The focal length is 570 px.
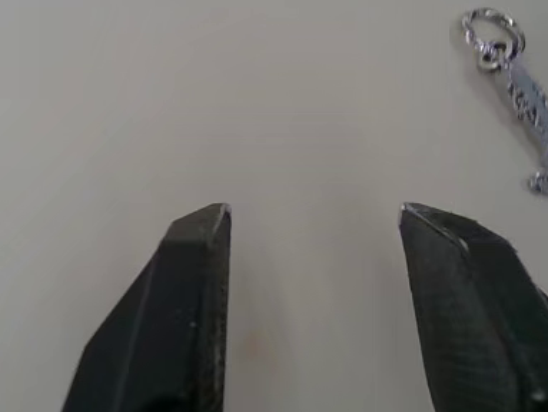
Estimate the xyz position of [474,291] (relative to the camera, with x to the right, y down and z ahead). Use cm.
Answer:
(2.4, 1.0, 6.9)

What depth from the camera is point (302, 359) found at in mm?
112

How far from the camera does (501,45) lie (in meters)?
0.166

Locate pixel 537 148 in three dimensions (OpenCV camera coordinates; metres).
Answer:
(0.073, -0.016, 0.156)

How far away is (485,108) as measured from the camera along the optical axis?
0.519 ft

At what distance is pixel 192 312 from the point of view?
6.7 cm

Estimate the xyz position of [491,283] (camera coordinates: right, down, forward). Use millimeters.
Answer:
(26, 9, 69)

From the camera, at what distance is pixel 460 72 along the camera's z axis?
162 mm

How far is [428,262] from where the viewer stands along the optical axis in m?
0.086

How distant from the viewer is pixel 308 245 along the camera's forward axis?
130 mm

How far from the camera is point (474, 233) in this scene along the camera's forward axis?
0.258ft

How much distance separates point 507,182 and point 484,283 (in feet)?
0.298

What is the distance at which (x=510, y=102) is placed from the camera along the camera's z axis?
16.0cm
